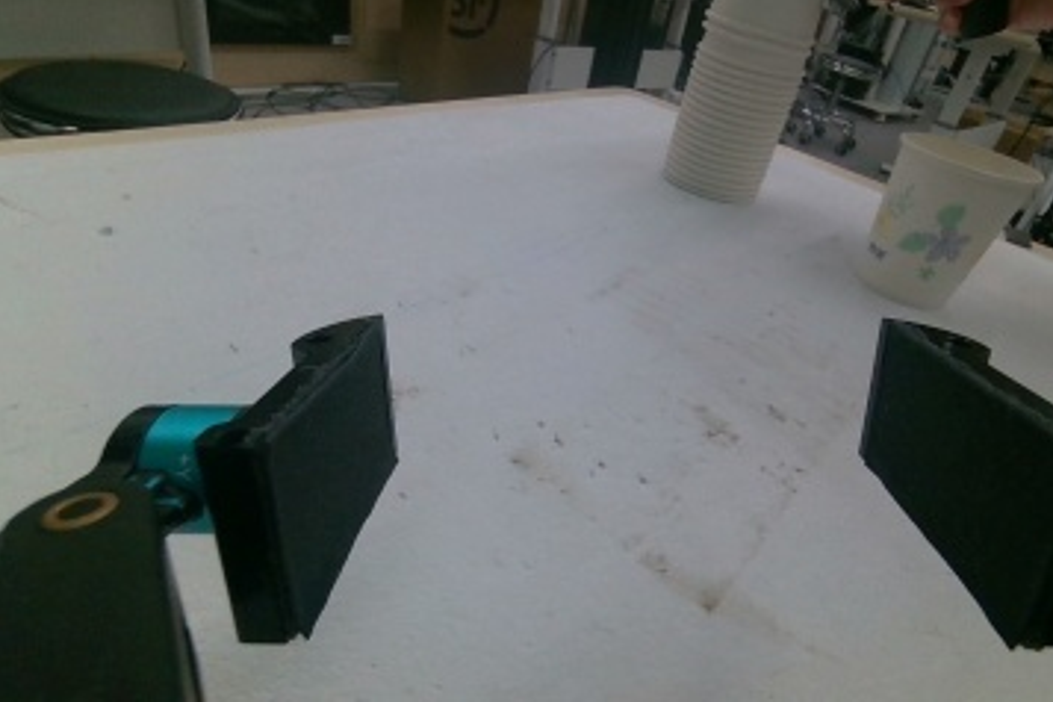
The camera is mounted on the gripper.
hey, quick one: which side does the cup @ (960,187) need to scoot toward to be centred horizontally in the picture? Answer: Left
Given the cup @ (960,187), is the brown box @ (470,30) left or right of it in the image? Answer: Left
If someone slid the brown box @ (470,30) over to the cup @ (960,187), would it travel up or down in the frame? Answer: Down
compared to the brown box @ (470,30), is the cup @ (960,187) farther from or closer to the camera? Answer: Closer
